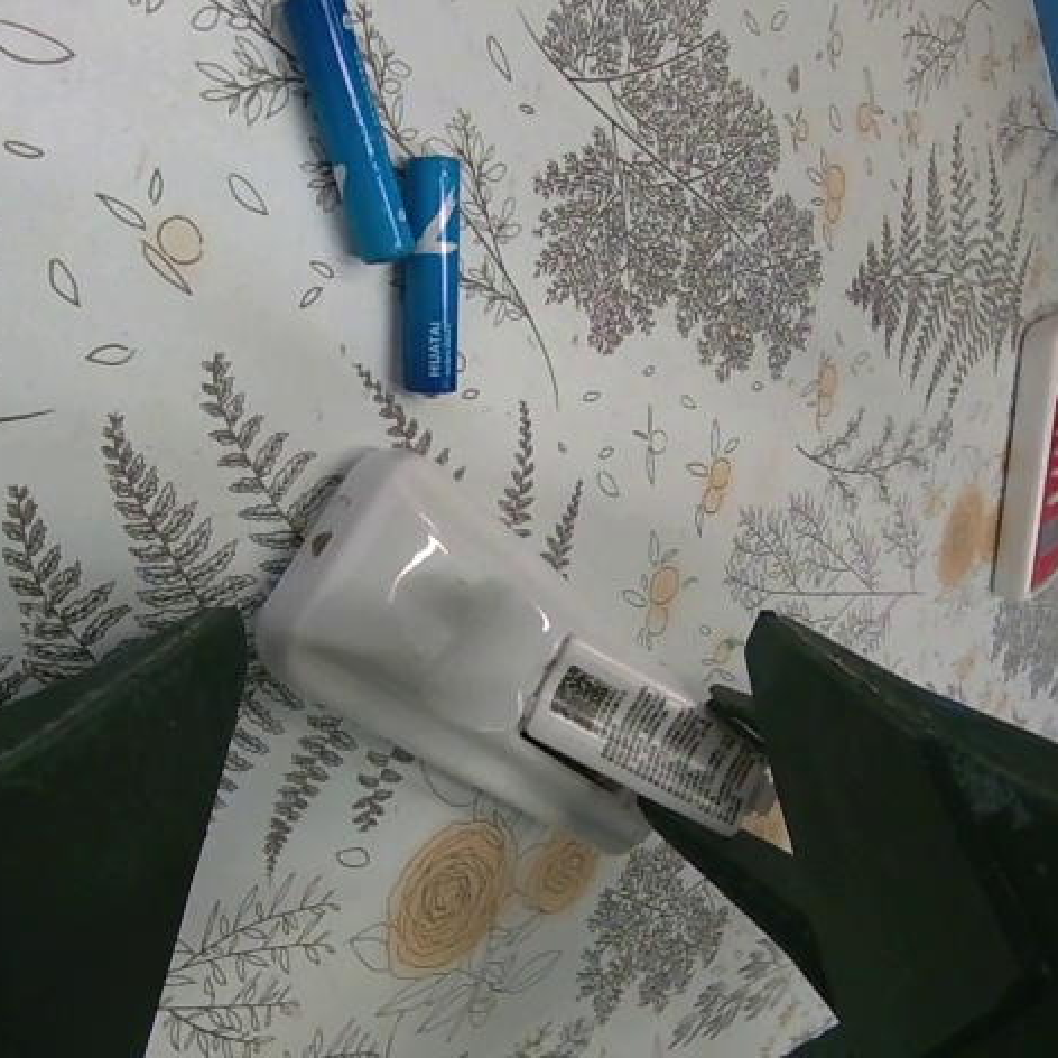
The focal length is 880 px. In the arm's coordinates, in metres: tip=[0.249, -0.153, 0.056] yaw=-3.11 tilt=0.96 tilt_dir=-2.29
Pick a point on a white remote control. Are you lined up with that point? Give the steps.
White remote control: pixel (1056, 350)
Spot straight below the gripper: (426, 608)
Error right in the image ≈ 0.343 m
Error up in the image ≈ 0.041 m
Image right, in the arm's axes = (cos(yaw), sin(yaw)) = (cos(-3.11), sin(-3.11)) = (-1.000, -0.032)
Image up, in the arm's axes = (-sin(yaw), cos(yaw)) = (0.032, -1.000)
Move = error right × image right + error up × image up = 0.343 × (-1.000, -0.032) + 0.041 × (0.032, -1.000) = (-0.342, -0.052) m
New position = tip + move = (0.249, -0.153) + (-0.342, -0.052) = (-0.093, -0.205) m
Length of the move = √((-0.342)² + (-0.052)²) = 0.346 m
Lined up (within 0.02 m)? 0.346 ≥ 0.02, so no
